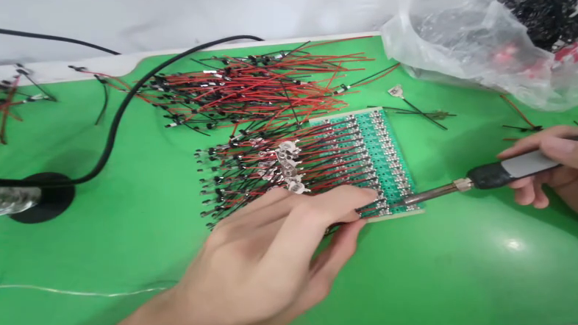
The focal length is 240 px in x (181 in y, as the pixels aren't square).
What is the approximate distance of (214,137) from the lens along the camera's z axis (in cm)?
23.7

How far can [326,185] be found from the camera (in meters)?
0.197

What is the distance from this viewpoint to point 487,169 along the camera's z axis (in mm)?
141

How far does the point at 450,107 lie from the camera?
0.650 ft

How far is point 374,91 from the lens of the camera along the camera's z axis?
219 mm

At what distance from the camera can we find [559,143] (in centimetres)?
11.1

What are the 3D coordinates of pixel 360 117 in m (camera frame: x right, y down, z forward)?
(0.065, -0.054, 0.203)

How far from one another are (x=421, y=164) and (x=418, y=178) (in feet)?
0.060

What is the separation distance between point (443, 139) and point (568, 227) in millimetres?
140

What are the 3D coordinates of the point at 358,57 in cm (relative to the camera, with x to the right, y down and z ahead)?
(7.1, -14.4, 22.6)

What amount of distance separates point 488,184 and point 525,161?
3.0cm

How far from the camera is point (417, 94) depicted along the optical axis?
21.0cm

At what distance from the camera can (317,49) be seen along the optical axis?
24.0 centimetres

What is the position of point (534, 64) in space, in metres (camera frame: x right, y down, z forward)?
(0.182, -0.098, 0.138)

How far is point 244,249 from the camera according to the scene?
11.2cm
